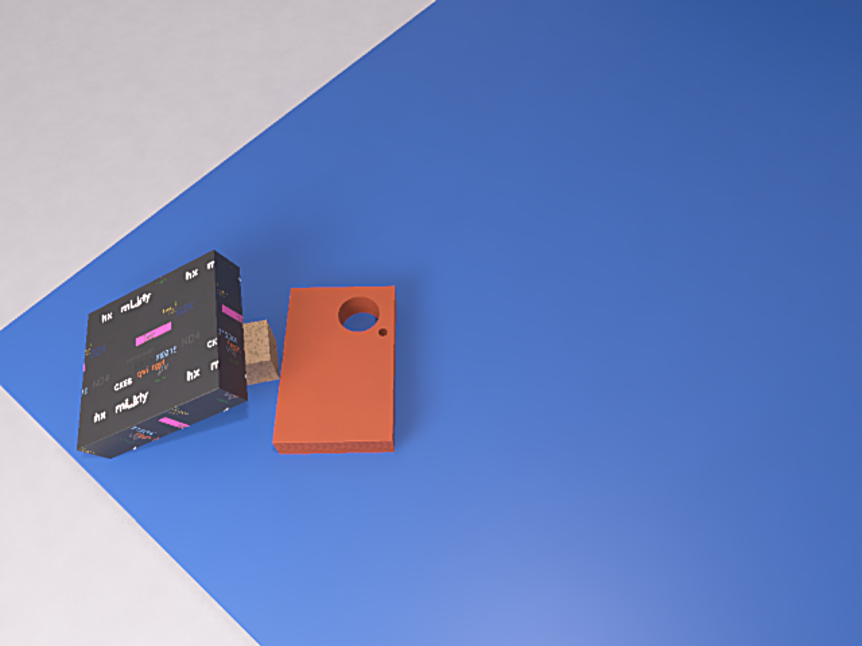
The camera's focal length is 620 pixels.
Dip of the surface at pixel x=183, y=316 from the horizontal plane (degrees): 25
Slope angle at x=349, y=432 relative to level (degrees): 0
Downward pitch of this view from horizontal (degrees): 59
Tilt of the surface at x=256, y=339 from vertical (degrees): 90
